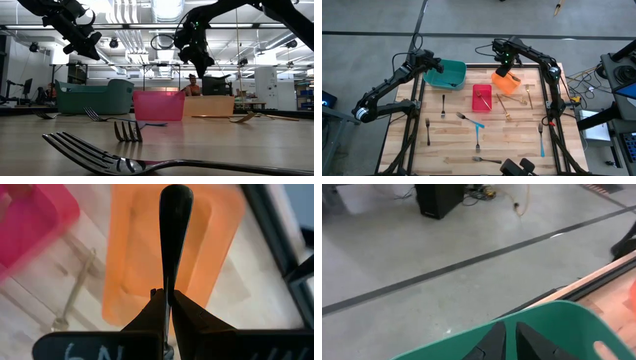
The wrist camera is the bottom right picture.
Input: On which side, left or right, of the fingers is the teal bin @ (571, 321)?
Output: Right!
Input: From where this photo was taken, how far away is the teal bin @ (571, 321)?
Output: Approximately 269 millimeters.
